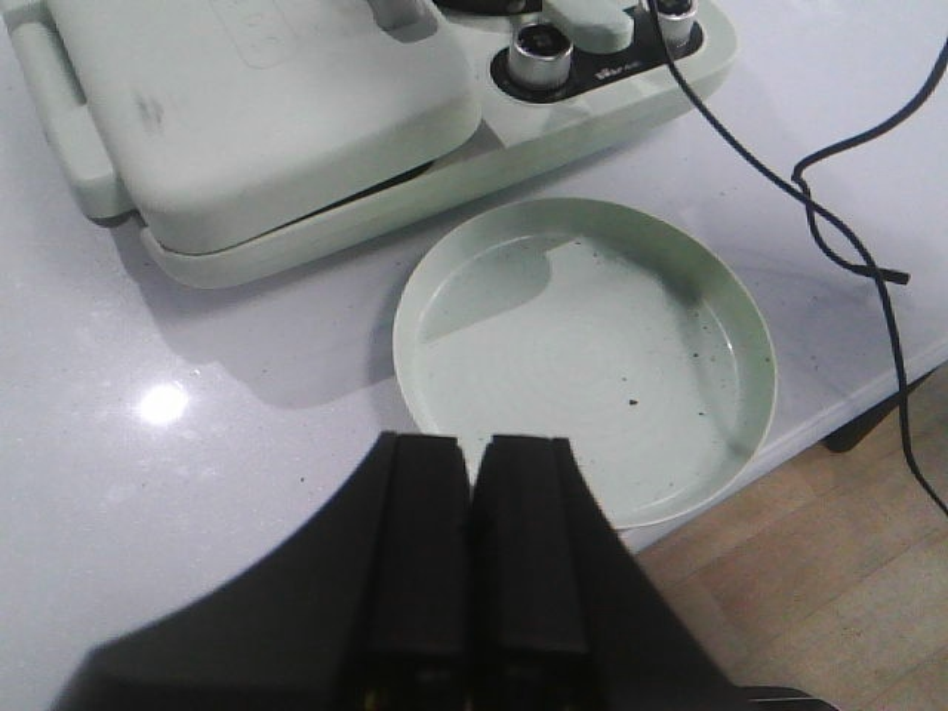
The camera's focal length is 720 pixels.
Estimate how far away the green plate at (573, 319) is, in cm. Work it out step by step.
Physical size ≈ 18.4 cm
Opposite edges: (407, 285), (769, 423)
Size in the image = √((769 - 407)² + (423 - 285)²) = 387 px
Depth = focal length × physical size / size in the image = 720 × 18.4 / 387 = 34.2 cm
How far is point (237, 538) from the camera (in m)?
0.314
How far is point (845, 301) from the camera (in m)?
0.401
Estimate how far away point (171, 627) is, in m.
0.068
